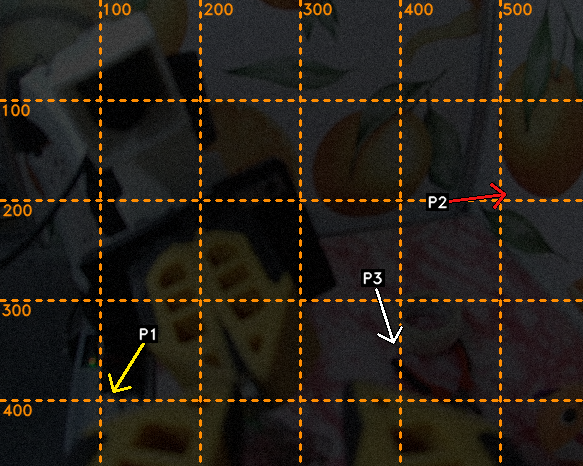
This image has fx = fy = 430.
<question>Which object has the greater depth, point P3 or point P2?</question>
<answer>point P2</answer>
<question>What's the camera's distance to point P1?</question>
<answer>approximately 53.3 centimetres</answer>
